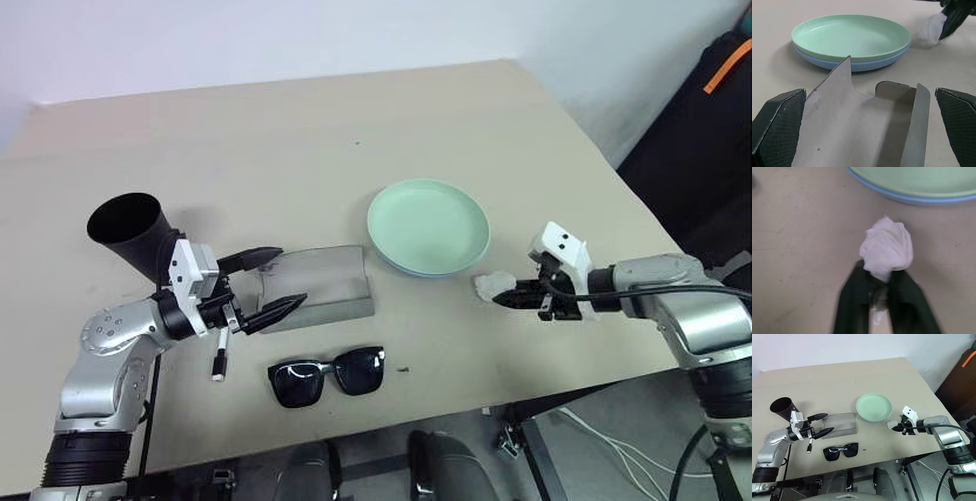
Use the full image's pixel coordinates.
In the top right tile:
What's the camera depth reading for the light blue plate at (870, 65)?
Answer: 255 mm
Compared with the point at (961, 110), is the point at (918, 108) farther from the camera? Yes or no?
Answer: Yes
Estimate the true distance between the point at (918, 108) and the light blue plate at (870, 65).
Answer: 105 mm
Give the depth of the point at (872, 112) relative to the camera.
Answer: 208 mm
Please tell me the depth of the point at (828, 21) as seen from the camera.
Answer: 382 mm
